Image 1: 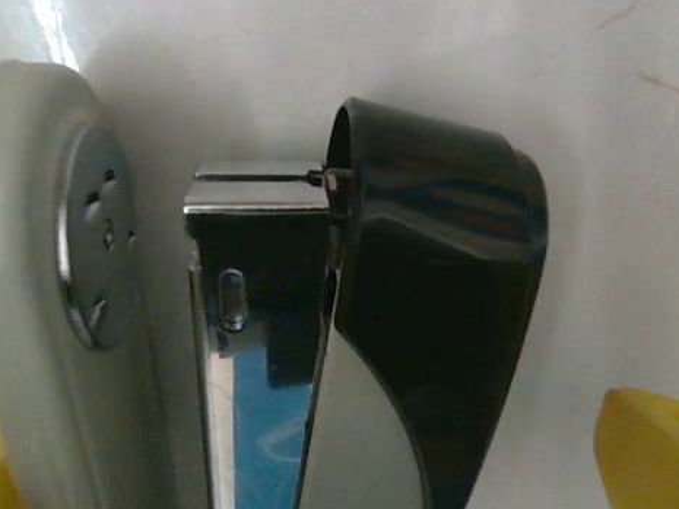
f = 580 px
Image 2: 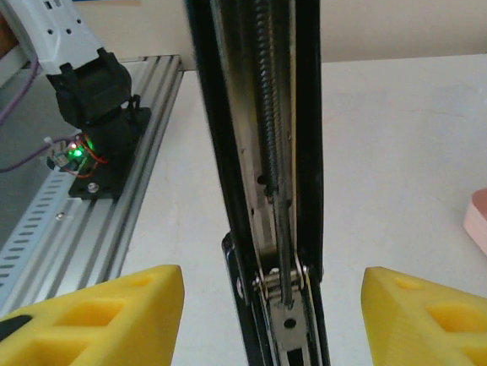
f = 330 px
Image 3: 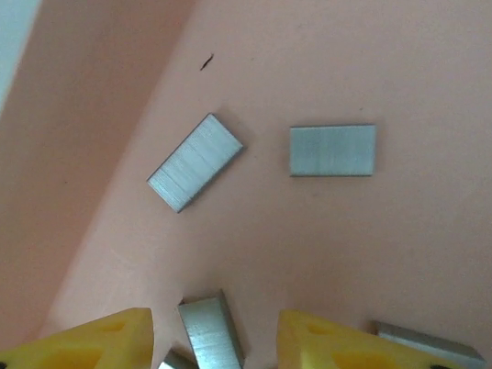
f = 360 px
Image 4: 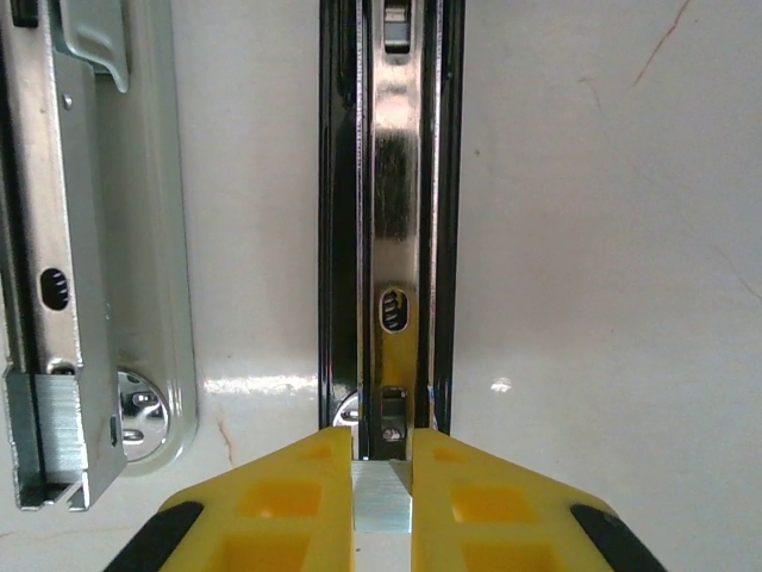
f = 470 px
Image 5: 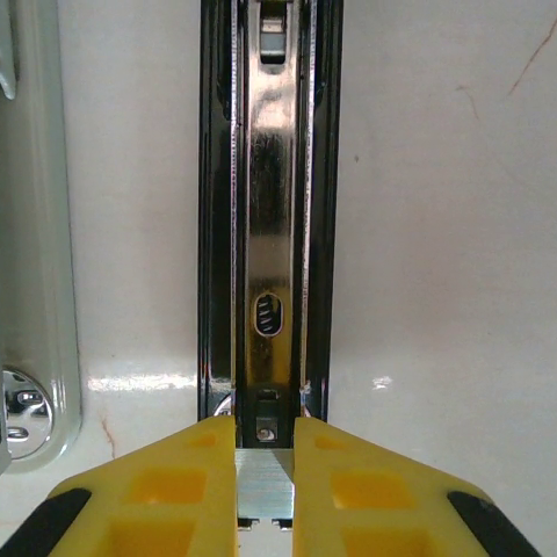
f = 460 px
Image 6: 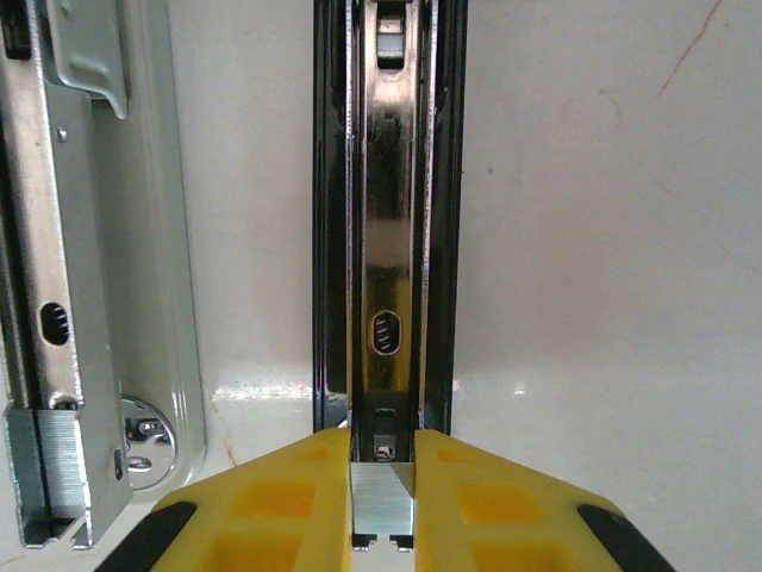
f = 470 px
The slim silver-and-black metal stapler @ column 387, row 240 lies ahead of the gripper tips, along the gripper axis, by 2.1cm.
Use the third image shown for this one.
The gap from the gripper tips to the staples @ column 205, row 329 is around 1.0cm.
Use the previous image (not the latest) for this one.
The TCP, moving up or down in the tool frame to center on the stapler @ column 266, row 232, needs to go 3.8cm up.
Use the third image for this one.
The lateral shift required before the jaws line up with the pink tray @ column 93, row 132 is 2.9cm left.
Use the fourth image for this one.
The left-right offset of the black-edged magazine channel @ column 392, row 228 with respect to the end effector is 0.1cm right.
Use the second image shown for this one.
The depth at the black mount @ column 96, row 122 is 43.6cm.
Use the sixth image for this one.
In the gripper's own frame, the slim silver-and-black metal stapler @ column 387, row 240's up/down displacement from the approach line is 3.8cm up.
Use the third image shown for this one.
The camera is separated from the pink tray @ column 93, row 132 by 8.5cm.
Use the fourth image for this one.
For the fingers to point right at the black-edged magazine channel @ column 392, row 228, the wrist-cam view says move up.
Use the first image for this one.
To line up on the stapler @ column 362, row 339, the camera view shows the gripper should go up.
